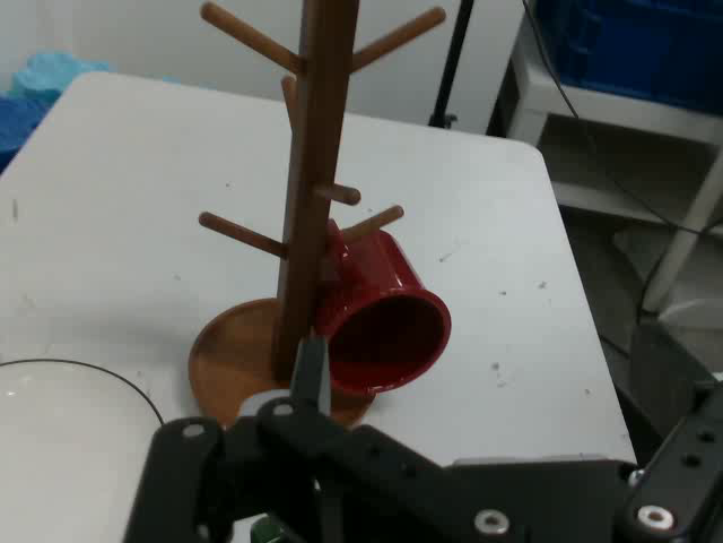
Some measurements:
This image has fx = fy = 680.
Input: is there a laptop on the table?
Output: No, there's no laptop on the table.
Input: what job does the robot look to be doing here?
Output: hanging a mug on a rack
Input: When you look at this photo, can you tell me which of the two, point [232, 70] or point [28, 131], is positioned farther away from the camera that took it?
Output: That's point [232, 70].
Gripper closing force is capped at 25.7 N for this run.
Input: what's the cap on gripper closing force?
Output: 25.7 N
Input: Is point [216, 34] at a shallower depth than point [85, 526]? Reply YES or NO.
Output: NO
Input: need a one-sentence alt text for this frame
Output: A black gripper reaches toward a wooden mug tree with a red mug on a white table.
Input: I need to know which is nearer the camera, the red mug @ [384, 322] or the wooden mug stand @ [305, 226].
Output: the wooden mug stand
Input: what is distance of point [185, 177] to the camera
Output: 717 mm from the camera.
